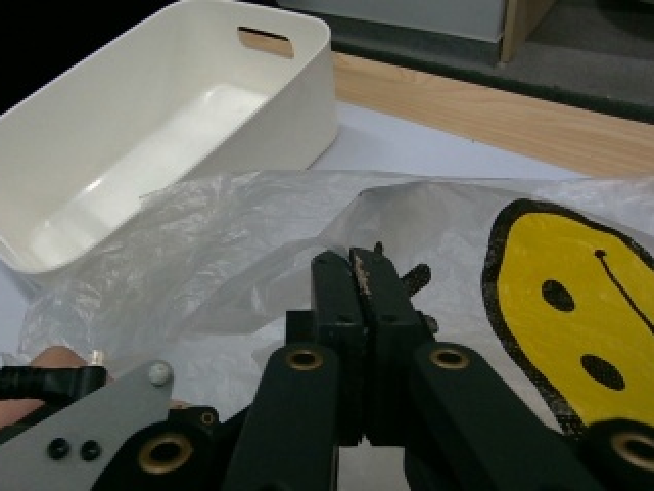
the surface at (632,138) depth estimate: 36.5 cm
the surface at (70,436) depth estimate: 10.0 cm
the surface at (187,181) depth estimate: 25.6 cm
